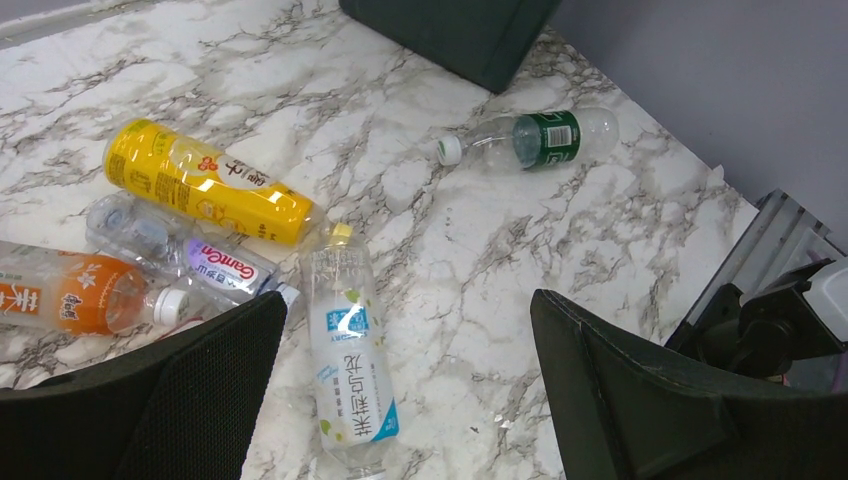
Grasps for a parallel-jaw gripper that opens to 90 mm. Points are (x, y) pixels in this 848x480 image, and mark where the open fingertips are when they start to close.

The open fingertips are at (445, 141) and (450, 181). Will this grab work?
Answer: Yes

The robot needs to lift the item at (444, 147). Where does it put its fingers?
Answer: [[431, 146], [461, 172]]

